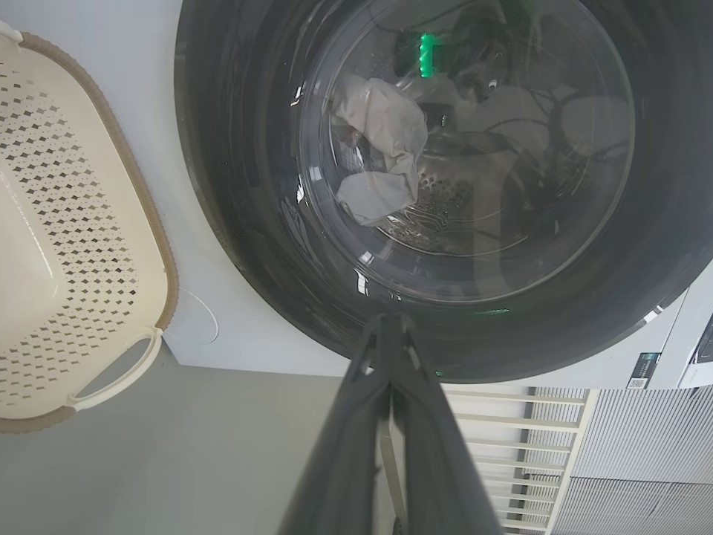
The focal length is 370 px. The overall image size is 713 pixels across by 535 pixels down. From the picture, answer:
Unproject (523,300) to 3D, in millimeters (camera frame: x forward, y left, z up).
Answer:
(340, -163, -33)

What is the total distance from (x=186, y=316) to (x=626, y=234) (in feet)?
1.674

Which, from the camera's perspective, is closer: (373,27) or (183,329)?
(373,27)

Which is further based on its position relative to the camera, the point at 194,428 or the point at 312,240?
the point at 194,428

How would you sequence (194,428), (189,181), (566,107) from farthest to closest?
(194,428)
(189,181)
(566,107)

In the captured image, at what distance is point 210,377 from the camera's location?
2.178 feet

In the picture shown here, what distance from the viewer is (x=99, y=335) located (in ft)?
1.287

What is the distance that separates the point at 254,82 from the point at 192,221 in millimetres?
186

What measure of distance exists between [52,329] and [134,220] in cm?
14.2

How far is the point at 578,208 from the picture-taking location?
11.69 inches

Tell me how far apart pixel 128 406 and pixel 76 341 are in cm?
17.0

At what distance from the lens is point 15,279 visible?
0.397 m

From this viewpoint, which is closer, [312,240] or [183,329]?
[312,240]

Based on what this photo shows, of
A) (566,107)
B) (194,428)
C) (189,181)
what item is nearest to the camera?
(566,107)

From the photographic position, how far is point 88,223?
0.403 m

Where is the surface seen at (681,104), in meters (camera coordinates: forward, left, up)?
(0.217, -0.224, 0.113)

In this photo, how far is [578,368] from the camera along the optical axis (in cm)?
39.4

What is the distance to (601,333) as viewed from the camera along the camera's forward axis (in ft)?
1.034

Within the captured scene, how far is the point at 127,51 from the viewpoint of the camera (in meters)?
0.322

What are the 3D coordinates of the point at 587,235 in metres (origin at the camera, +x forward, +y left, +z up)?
(0.295, -0.202, 0.027)

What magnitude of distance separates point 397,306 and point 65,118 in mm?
357

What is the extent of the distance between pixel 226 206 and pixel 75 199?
18.0 centimetres

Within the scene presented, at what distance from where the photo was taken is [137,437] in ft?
1.727
